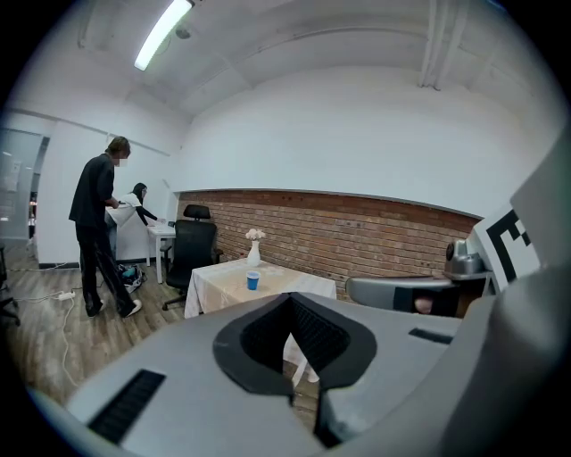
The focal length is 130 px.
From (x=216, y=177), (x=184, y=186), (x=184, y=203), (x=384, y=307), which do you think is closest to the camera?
(x=384, y=307)

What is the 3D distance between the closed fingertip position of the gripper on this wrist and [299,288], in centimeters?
74.0

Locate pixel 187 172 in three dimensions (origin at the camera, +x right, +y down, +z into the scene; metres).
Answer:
(-1.679, -0.927, 1.898)

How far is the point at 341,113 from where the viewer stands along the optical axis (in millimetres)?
989

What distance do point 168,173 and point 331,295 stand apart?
3.256m

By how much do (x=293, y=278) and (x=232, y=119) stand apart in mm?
2180

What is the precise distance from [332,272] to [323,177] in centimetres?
82.0

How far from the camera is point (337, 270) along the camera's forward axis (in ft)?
3.603

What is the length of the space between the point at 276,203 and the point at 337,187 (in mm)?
631

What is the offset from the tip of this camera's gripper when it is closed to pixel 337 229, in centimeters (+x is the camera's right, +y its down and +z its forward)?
(43.2, -3.0, 100.9)

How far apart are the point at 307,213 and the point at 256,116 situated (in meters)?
1.377

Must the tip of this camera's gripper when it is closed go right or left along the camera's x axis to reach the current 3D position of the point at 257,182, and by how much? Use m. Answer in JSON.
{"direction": "left", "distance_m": 0.302}

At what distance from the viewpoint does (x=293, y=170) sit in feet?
3.776

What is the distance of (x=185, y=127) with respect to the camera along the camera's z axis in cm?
204.1

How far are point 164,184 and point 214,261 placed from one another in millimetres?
1983

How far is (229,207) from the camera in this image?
162.9 cm

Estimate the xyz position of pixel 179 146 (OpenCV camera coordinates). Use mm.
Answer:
(-2200, -1657, 2096)

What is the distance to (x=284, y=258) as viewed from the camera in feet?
4.266

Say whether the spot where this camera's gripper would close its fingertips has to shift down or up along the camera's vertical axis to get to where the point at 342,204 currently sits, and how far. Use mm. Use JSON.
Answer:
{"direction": "up", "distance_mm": 248}

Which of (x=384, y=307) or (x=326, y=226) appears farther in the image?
(x=326, y=226)

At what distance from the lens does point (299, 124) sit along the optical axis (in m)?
1.149

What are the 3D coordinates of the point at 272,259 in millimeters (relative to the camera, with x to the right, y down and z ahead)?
(-145, 330, 1351)

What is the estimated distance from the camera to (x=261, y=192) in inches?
56.82

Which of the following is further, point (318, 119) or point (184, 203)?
point (184, 203)

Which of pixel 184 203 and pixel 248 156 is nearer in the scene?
pixel 248 156

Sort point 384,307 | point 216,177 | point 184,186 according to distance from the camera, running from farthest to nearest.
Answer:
1. point 184,186
2. point 216,177
3. point 384,307

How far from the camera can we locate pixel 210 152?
167.4cm
